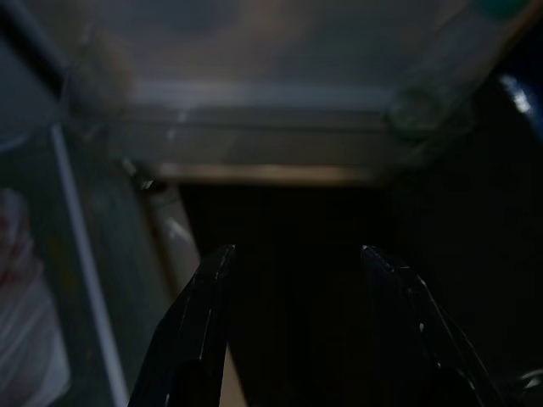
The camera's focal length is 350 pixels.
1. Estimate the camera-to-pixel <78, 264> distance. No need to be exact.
357 mm
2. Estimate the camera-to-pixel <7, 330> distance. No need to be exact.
284 mm
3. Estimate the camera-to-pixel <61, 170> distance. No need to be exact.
381 mm
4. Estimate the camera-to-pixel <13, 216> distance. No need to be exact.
340 mm
